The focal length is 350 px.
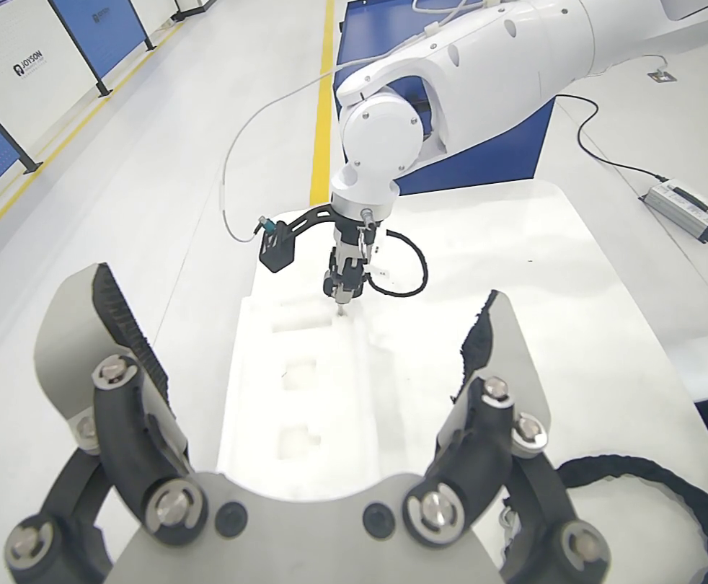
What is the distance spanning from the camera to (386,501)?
6.4 cm

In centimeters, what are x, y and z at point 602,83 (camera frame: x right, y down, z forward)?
(145.4, -121.1, 204.3)

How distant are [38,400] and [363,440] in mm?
1486

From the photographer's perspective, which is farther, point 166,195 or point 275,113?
point 275,113

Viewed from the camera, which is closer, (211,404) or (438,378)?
(438,378)

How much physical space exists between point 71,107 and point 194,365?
3729 millimetres

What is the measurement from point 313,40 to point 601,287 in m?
3.642

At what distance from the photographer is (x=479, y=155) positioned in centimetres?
73.3

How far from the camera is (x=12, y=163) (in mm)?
2328

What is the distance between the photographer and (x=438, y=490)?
0.066 meters

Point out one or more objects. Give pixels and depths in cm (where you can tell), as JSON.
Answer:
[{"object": "black cable", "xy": [424, 267]}, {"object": "small black box", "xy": [276, 248], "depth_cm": 40.1}]

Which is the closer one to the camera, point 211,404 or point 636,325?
point 636,325

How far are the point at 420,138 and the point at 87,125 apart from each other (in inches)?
153.78

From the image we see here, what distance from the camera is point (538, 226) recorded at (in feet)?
2.106

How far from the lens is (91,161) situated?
2392 millimetres

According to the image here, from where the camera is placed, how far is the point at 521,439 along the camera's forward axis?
87 mm

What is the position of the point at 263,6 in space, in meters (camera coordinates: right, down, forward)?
(-1.213, -3.935, 4.339)

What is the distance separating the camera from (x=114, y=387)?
0.241ft
